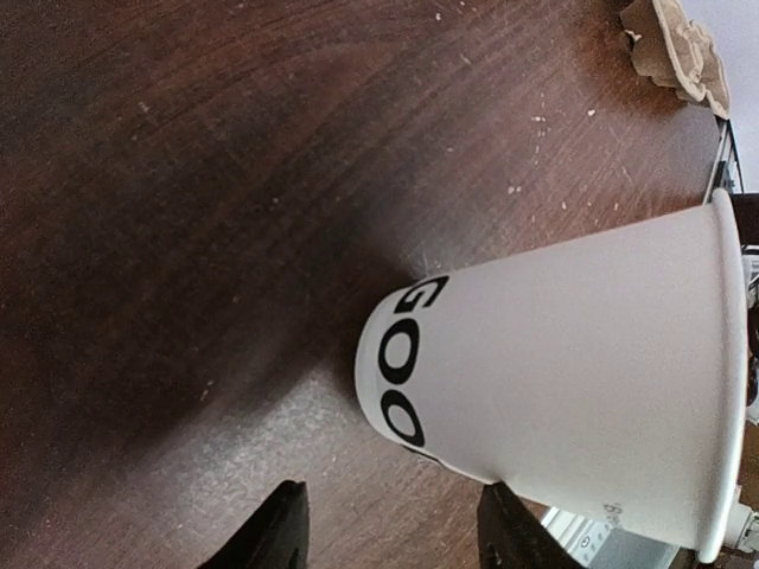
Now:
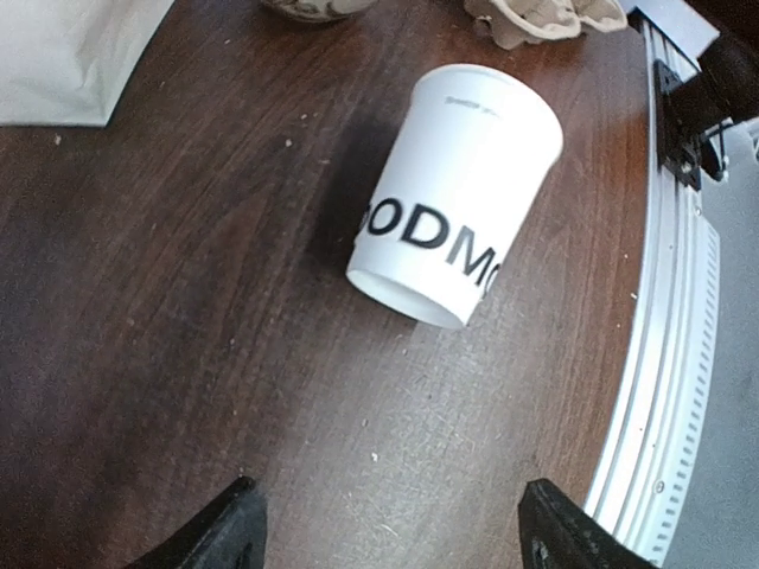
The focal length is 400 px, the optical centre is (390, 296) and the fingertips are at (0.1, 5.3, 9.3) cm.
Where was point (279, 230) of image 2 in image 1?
[391, 98]
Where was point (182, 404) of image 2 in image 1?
[163, 257]
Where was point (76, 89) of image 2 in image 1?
out of view
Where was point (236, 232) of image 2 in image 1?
[341, 71]
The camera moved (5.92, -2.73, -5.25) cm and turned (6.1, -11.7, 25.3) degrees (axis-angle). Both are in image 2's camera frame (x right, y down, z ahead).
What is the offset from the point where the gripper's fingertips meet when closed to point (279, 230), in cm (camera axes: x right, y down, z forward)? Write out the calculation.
In image 1: (391, 98)
Lens distortion: noticeable, but triangulation still works here
With the camera's turn undone = (391, 98) rotated by (-6.1, 11.7, -25.3) degrees = (396, 148)
Disparity in x = 396 - 279 = 117 px
Pixels from centre = 396 - 390 = 6 px
Depth = (focal length × move right - pixels from centre × move ahead) / disparity = (400 × 5.92 - 6 × (-5.25)) / 117 = (2368 - (-31.5)) / 117 = 2399.5 / 117 = 20.5 cm
Right of the camera ≈ -5.9 cm
Down from the camera ≈ -3.5 cm
Offset = (right, down, depth) - fingertips = (-5.9, -3.5, 20.5) - (0.1, 5.3, 9.3) = (-6.0, -8.8, 11.2) cm
Between the fingers? no
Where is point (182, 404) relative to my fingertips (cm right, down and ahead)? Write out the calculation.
In image 1: (163, 257)
Lens distortion: too large to triangulate
Depth ≈ 17.4 cm
Right of the camera ≈ -10.3 cm
Down from the camera ≈ 5.3 cm
Offset = (right, down, depth) - fingertips = (-10.3, 5.3, 17.4) - (0.1, 5.3, 9.3) = (-10.4, 0.0, 8.1) cm
Between the fingers? no
